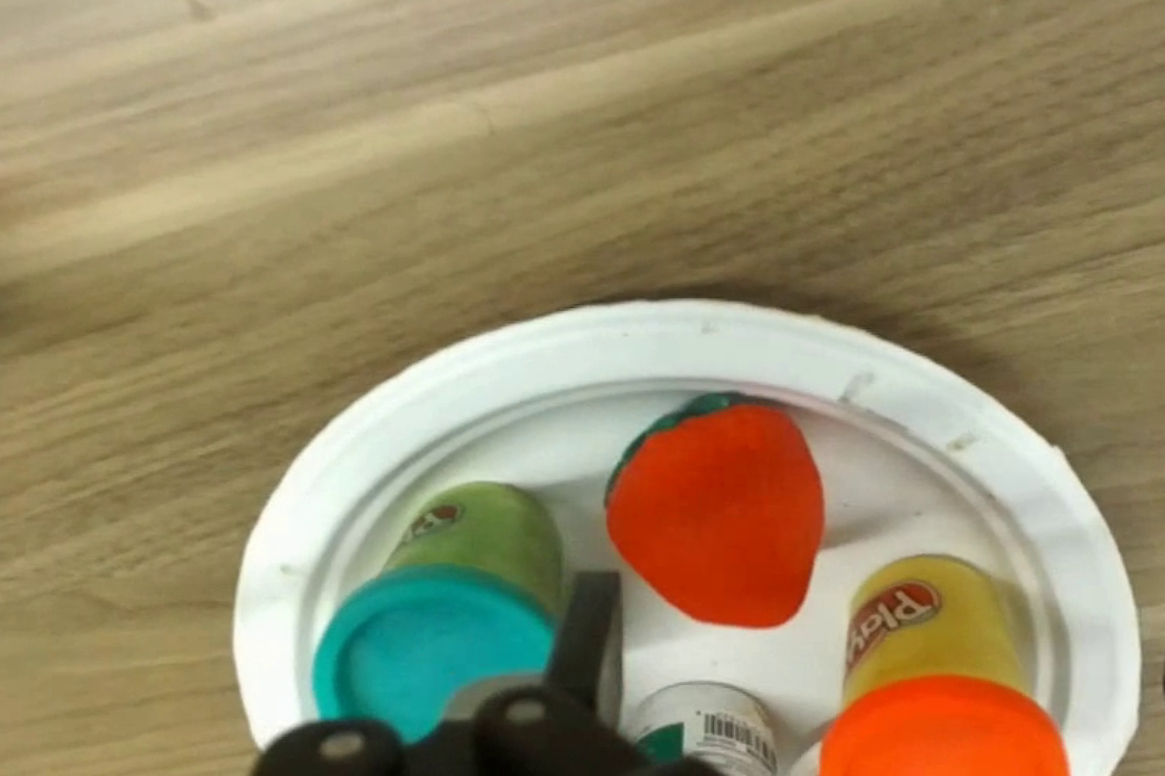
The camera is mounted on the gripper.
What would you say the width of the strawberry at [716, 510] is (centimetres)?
Something like 4.5 cm.
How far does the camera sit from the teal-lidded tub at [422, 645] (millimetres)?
It's about 198 mm away.
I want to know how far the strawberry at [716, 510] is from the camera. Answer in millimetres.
Approximately 199 mm.
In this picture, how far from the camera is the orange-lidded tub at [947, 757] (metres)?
0.213 m or so.
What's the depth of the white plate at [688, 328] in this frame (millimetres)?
Roughly 200 mm.
